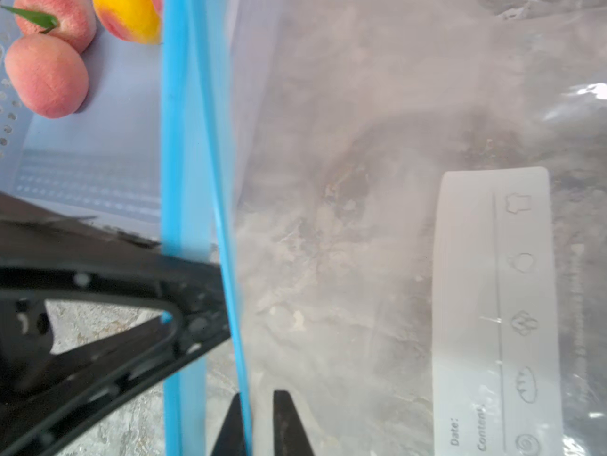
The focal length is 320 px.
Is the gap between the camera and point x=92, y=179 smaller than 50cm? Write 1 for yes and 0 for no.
1
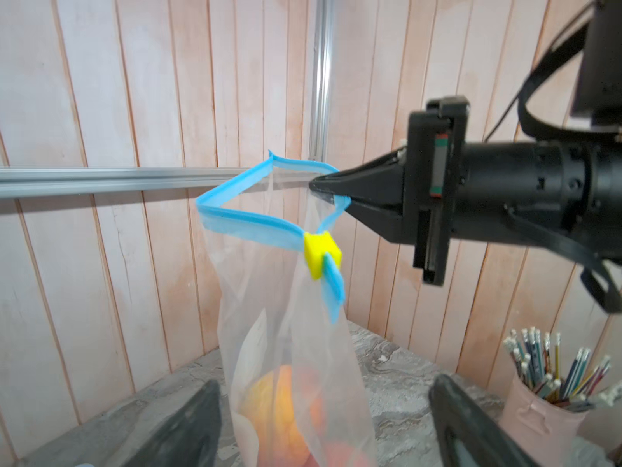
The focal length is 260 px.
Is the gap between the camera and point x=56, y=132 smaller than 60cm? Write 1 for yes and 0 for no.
1
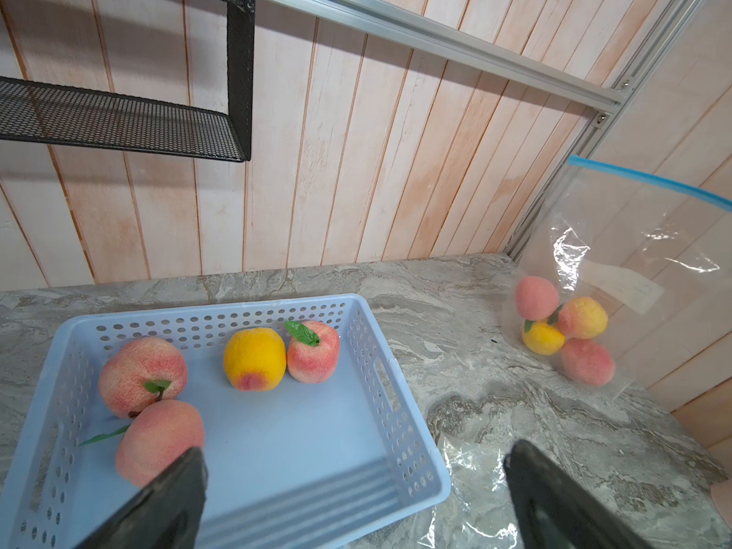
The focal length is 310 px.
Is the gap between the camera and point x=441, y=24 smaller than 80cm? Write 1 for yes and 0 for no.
1
